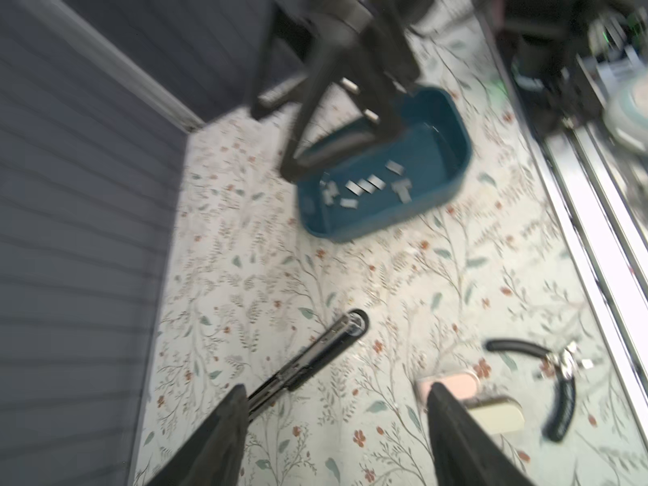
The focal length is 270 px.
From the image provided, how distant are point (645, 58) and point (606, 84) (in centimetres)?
4.7

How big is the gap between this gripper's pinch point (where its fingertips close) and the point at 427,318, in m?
0.284

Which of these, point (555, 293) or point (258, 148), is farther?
point (258, 148)

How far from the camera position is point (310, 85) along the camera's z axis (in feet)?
0.456

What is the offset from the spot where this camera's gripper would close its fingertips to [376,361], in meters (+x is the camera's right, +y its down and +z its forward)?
(0.066, 0.095, 0.263)

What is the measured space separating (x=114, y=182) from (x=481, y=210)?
0.719 metres

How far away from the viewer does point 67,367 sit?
1.604 feet

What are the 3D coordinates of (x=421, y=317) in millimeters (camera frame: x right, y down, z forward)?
(127, 90, 346)

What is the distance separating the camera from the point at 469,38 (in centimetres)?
43.9

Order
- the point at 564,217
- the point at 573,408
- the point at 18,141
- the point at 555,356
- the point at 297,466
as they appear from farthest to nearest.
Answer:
the point at 18,141, the point at 297,466, the point at 564,217, the point at 555,356, the point at 573,408

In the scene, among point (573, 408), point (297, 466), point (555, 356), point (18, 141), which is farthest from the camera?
point (18, 141)

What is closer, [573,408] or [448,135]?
[573,408]

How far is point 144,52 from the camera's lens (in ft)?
2.127

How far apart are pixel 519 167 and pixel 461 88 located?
16.0 centimetres

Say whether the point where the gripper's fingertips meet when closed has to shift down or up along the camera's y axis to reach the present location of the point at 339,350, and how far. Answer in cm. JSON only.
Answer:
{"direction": "down", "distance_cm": 8.7}

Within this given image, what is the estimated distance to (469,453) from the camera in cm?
6.4

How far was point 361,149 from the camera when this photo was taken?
0.547 feet

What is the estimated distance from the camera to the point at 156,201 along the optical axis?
695mm

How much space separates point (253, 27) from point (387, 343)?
2.158 feet

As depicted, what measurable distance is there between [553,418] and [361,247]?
280 mm

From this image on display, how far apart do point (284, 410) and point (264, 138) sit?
502 mm

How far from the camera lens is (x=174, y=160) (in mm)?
767

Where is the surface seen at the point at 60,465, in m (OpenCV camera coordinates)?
(-0.419, 0.333, 0.457)

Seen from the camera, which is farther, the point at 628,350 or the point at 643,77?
the point at 643,77

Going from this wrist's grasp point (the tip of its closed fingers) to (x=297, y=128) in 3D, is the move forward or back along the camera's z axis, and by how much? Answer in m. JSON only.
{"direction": "forward", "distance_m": 0.057}

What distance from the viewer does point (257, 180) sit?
1.918ft

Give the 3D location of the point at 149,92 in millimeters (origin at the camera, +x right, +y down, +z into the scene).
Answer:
(-445, -359, 721)
